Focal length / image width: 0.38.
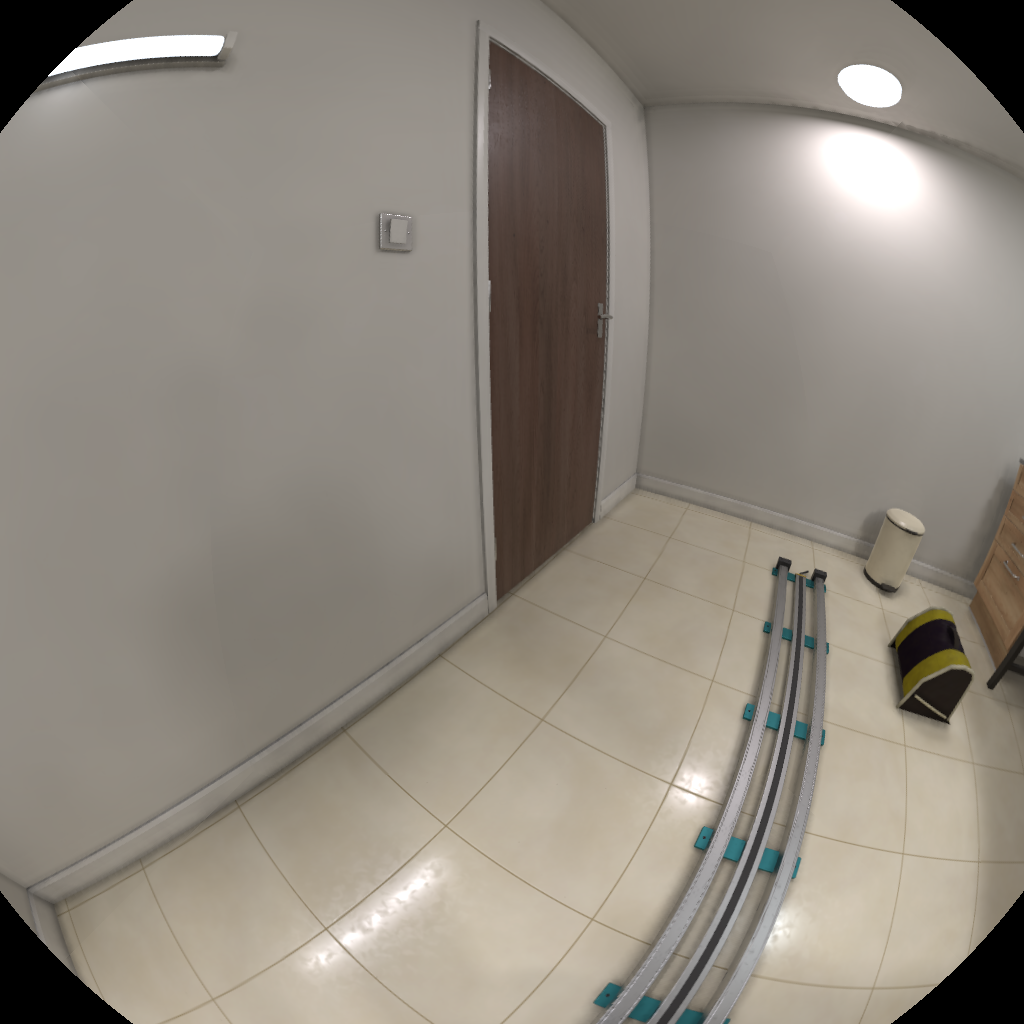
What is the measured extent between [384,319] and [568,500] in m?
1.136

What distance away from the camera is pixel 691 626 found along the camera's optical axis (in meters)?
1.260

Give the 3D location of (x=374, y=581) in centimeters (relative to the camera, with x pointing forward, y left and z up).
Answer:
(90.9, 34.4, -17.4)

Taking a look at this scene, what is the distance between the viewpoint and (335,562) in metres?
0.800

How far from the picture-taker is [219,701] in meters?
0.597

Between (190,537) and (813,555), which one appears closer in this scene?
(190,537)

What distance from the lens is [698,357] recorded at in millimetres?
1827

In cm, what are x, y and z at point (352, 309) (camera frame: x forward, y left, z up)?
(65.1, 32.0, 40.6)

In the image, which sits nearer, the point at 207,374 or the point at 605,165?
the point at 207,374

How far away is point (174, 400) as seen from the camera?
433mm

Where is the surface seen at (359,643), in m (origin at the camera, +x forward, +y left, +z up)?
(0.914, 0.400, -0.345)

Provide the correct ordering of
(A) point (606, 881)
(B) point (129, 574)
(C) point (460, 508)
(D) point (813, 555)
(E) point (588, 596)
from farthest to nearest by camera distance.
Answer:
(D) point (813, 555) > (E) point (588, 596) > (C) point (460, 508) > (A) point (606, 881) > (B) point (129, 574)

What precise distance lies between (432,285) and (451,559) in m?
0.760

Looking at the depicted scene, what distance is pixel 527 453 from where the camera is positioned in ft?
4.278

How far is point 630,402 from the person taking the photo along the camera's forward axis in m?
1.965

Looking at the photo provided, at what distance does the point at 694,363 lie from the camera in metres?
1.856

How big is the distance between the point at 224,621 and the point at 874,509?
2703 millimetres

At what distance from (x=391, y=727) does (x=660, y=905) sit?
830 millimetres

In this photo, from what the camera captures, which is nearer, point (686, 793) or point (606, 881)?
point (606, 881)

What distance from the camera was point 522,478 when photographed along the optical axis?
132.2cm

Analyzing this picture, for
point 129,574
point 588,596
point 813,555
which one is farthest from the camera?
point 813,555

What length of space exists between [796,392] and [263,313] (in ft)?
7.219

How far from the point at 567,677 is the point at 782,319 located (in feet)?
6.419
